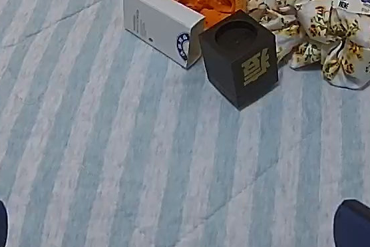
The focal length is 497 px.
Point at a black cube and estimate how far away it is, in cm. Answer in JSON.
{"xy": [239, 60], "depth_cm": 27.0}
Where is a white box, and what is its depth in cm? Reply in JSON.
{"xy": [161, 25], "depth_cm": 31.4}
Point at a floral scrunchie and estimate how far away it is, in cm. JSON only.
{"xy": [324, 35], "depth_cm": 28.7}
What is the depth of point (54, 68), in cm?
32.5
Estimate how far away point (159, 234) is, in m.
0.26
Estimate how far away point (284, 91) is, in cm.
30.4
